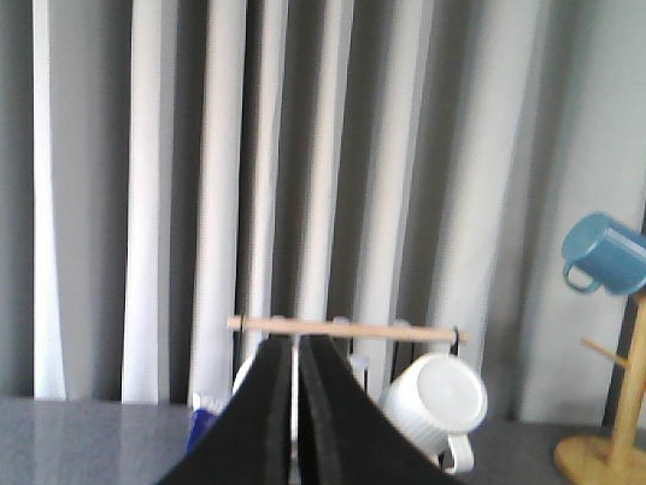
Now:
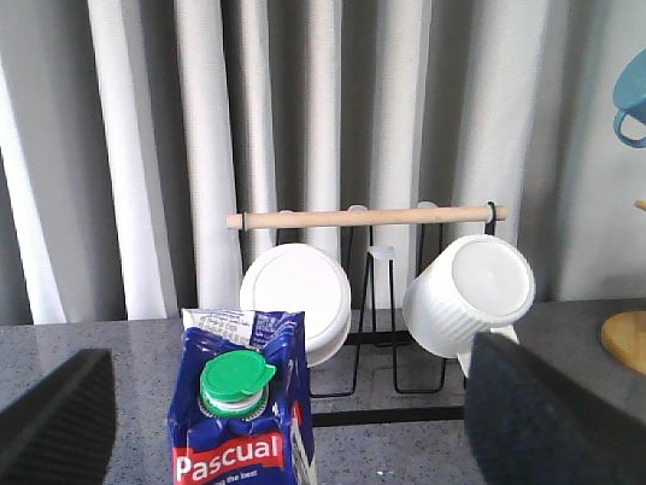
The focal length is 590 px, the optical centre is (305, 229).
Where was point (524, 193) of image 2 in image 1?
[490, 321]
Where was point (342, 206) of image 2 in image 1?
[329, 315]
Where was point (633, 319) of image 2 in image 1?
[584, 443]
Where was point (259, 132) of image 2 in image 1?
[263, 244]
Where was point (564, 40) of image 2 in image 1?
[527, 194]
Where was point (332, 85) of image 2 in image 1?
[329, 211]
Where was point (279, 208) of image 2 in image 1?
[272, 310]
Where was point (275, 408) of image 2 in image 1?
hidden
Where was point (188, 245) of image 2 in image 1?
[186, 336]
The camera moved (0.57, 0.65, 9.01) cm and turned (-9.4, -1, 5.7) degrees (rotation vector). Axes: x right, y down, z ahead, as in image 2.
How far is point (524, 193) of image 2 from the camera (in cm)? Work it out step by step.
In image 1: (490, 321)
Lens distortion: small
With the camera's turn undone = (490, 321) rotated by (9.4, 1, -5.7) degrees = (503, 205)
Shift in x = 503 - 524 = -21 px
Pixels from centre = 503 - 305 = 198 px
Depth = (focal length * move right - pixels from centre * move ahead) / shift = (590 * 0.57 - 198 * 9.01) / (-21) = (336.3 - 1783.98) / (-21) = -1447.68 / (-21) = 68.9 cm
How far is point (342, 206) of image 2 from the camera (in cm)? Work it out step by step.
In image 1: (329, 315)
Lens distortion: small
With the camera's turn undone = (329, 315) rotated by (9.4, 1, -5.7) degrees = (343, 215)
Shift in y = 215 - 206 = 9 px, too small to triangulate
Estimated depth ≈ 68.9 cm
